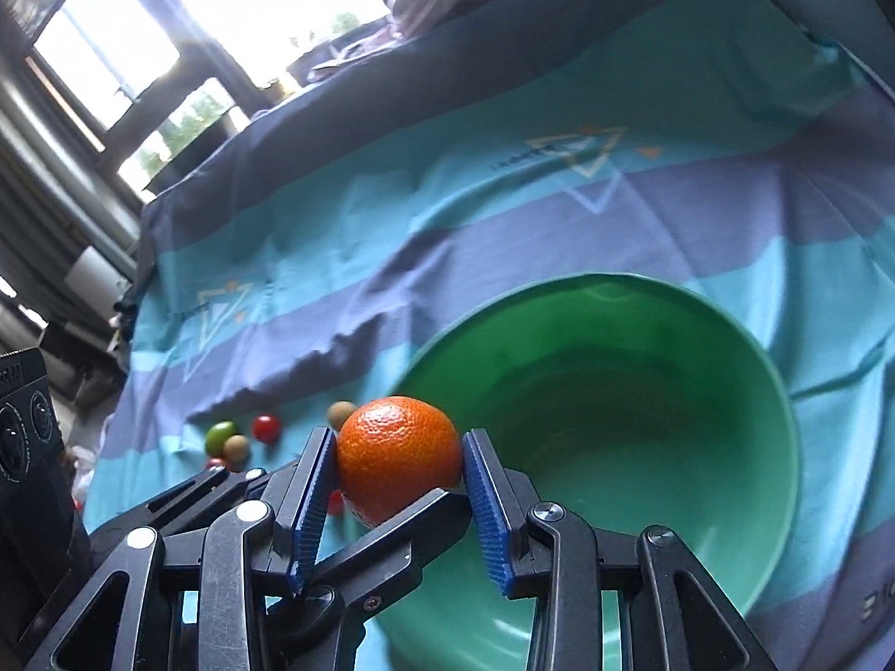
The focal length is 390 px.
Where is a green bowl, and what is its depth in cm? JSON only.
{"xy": [638, 405], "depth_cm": 19.6}
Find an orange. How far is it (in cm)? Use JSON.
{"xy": [400, 448], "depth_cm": 11.0}
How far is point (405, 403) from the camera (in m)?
0.123
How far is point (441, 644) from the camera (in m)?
0.129
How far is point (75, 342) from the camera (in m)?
1.123
